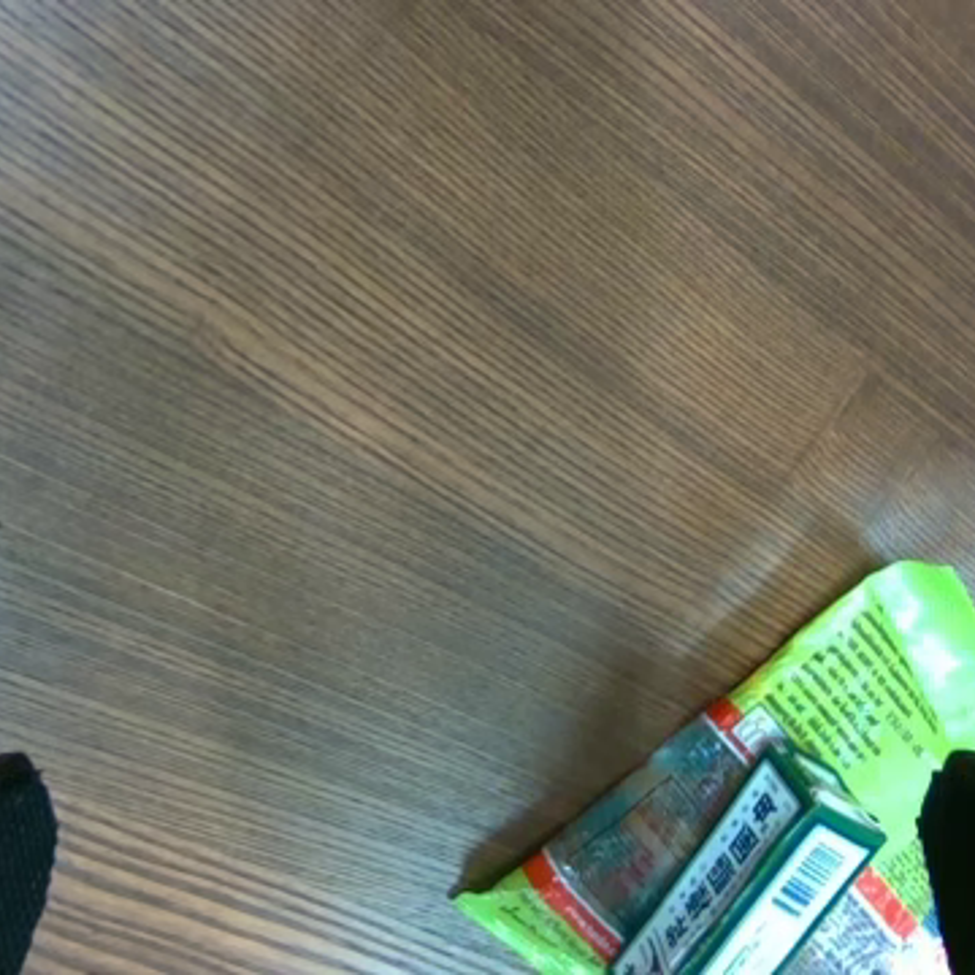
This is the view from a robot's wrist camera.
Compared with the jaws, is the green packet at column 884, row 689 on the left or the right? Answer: Right
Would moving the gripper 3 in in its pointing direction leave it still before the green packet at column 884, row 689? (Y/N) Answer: Y
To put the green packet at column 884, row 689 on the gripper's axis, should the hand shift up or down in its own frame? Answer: Down
